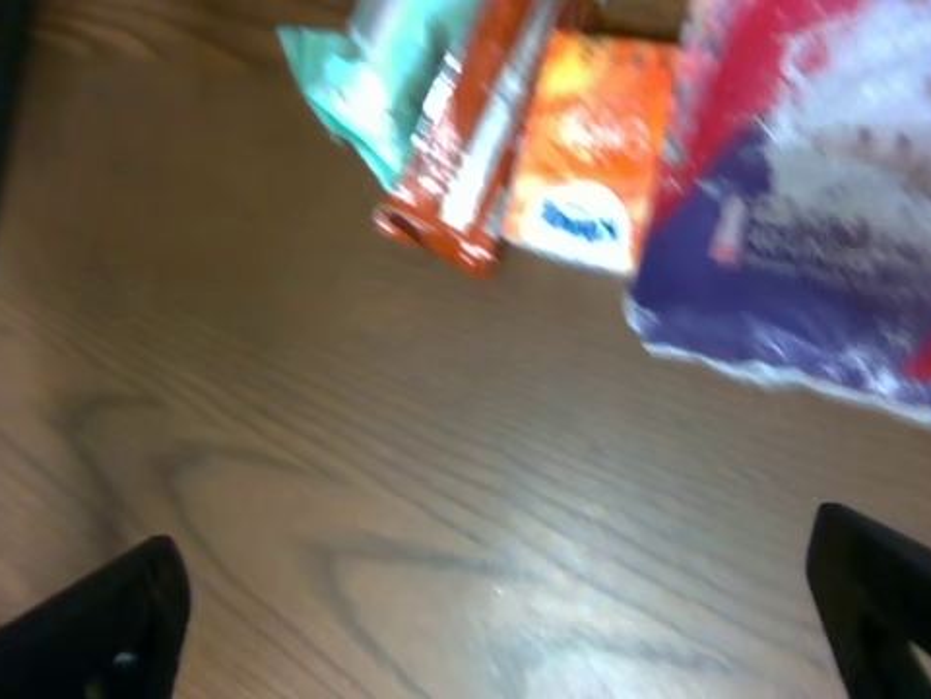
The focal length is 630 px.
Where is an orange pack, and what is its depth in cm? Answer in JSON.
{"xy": [590, 156], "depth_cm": 20.6}
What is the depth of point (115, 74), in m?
0.365
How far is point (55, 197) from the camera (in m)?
0.388
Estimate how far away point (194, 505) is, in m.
0.327
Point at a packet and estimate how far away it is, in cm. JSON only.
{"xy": [875, 263], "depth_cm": 14.5}
